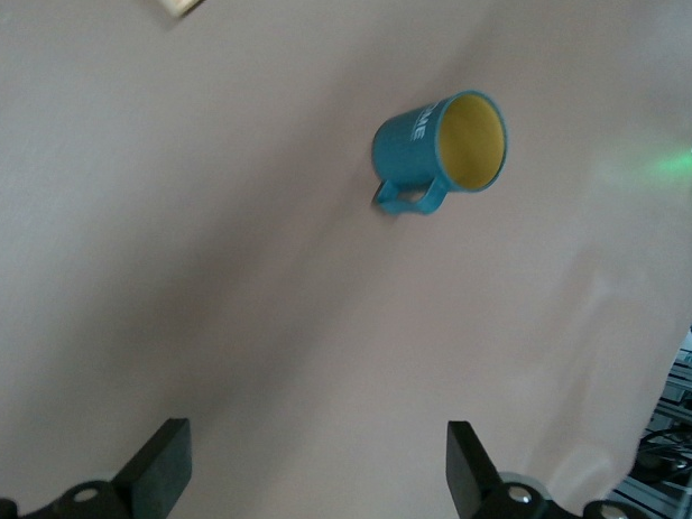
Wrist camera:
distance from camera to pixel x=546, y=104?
54.0 cm

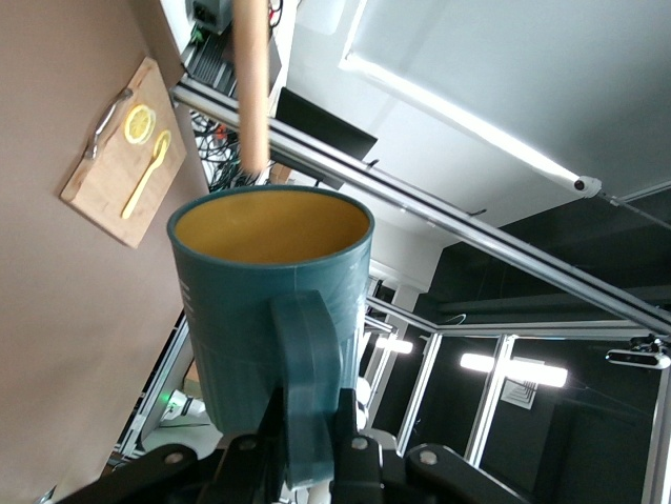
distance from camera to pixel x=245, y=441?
11.7 cm

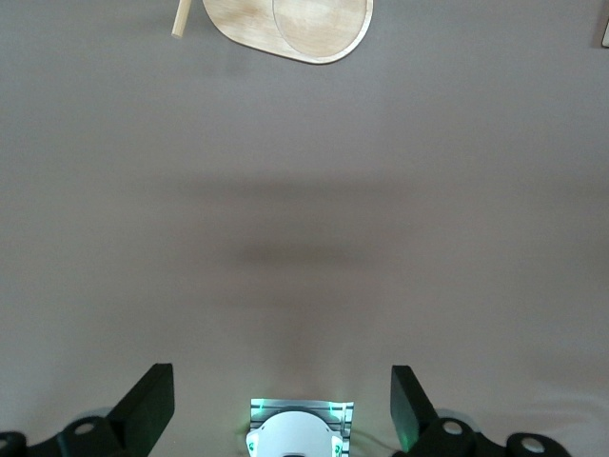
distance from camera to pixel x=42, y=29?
47.7 cm

